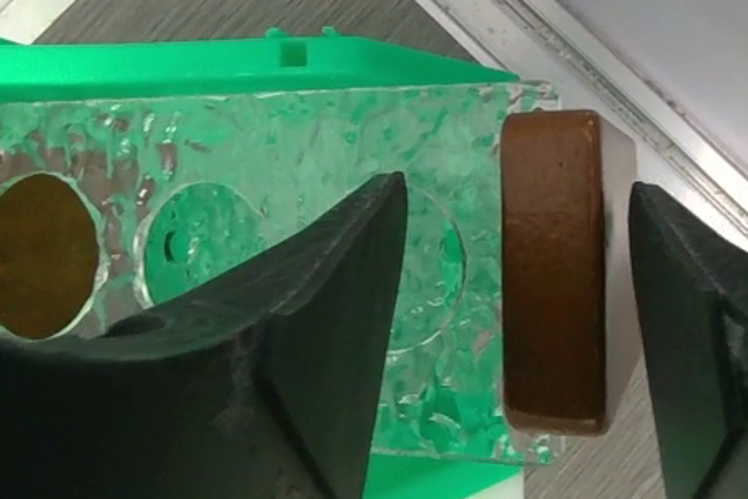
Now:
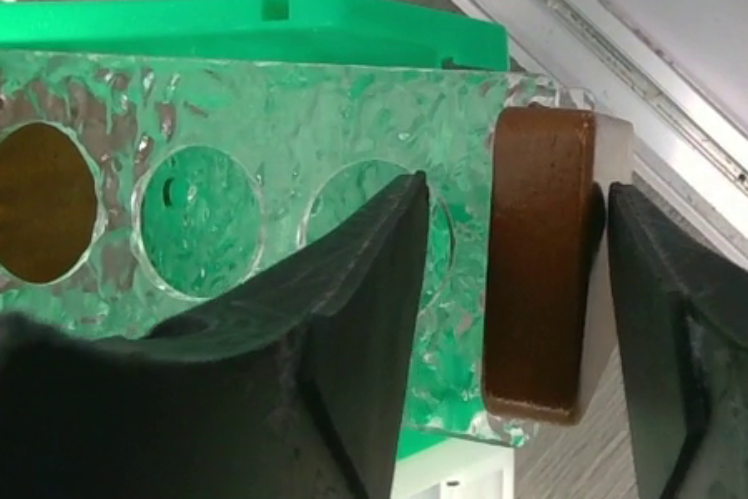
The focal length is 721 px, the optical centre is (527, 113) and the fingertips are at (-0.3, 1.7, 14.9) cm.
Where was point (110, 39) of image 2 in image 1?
[119, 83]
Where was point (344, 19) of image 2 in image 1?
[363, 66]
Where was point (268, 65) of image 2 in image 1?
[269, 96]
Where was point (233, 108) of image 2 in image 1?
[235, 142]
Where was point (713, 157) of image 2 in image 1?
[726, 210]
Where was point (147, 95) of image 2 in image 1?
[147, 136]
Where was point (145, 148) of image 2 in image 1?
[147, 192]
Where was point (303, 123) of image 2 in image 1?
[306, 151]
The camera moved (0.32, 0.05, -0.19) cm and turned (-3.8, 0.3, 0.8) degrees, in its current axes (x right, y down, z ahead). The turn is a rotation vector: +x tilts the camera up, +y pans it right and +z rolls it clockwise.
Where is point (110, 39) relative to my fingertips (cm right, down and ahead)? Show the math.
Match in image 1: (119, 83)
Lens distortion: small
With the camera's turn undone = (119, 83) rotated by (3.8, -0.3, -0.8) degrees = (111, 41)
Parallax in y = 41 - 39 = 2 px, too small to triangulate
Depth: about 17.8 cm
Right of the camera = (x - centre x) * depth / focal length = (110 - 527) * 17.8 / 721 = -10.3 cm
Down from the camera = (y - centre y) * depth / focal length = (39 - 113) * 17.8 / 721 = -1.8 cm
Offset = (right, down, depth) - fingertips = (-10.3, -1.8, 17.8) - (-0.3, 1.7, 14.9) = (-10.0, -3.5, 2.9) cm
Between the fingers? no
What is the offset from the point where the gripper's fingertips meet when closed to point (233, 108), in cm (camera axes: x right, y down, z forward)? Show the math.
Match in image 1: (235, 142)
Lens distortion: too large to triangulate
Depth: about 16.1 cm
Right of the camera = (x - centre x) * depth / focal length = (233 - 527) * 16.1 / 721 = -6.6 cm
Down from the camera = (y - centre y) * depth / focal length = (108 - 113) * 16.1 / 721 = -0.1 cm
Offset = (right, down, depth) - fingertips = (-6.6, -0.1, 16.1) - (-0.3, 1.7, 14.9) = (-6.3, -1.8, 1.2) cm
Between the fingers? no
